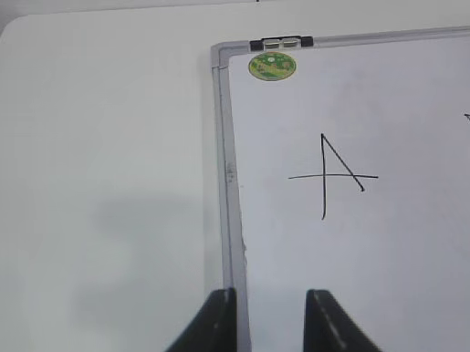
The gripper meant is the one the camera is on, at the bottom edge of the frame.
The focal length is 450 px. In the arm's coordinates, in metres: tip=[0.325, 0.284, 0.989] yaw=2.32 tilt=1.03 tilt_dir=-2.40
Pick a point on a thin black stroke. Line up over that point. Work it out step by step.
Thin black stroke: pixel (469, 116)
Where the gripper would land: below the picture
Offset right in the picture ≈ 0.213 m
Offset up in the picture ≈ 0.318 m
Picture right, in the arm's axes = (cos(yaw), sin(yaw)) = (cos(2.32), sin(2.32)) = (-0.681, 0.732)
Picture up, in the arm's axes = (-sin(yaw), cos(yaw)) = (-0.732, -0.681)
Move = offset right × picture right + offset up × picture up = 0.213 × (-0.681, 0.732) + 0.318 × (-0.732, -0.681) = (-0.378, -0.061) m
Goal = tip + move = (0.325, 0.284) + (-0.378, -0.061) = (-0.053, 0.223) m
Distance to move = √((-0.378)² + (-0.061)²) = 0.383 m
Lined up already (within 0.02 m)? 0.383 ≥ 0.02, so no
